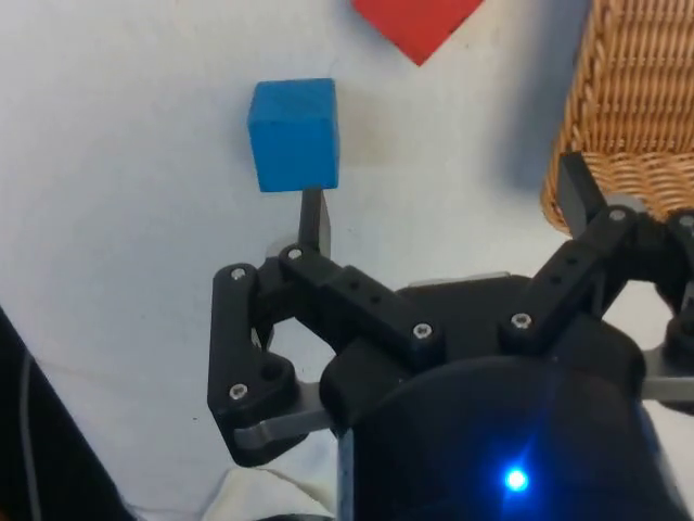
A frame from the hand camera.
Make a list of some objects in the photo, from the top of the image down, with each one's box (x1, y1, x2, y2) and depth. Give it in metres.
1. wicker basket: [541, 0, 694, 230]; 0.403 m
2. red block: [354, 0, 483, 65]; 0.339 m
3. blue cube: [248, 79, 339, 192]; 0.377 m
4. white cloth: [203, 469, 333, 521]; 0.719 m

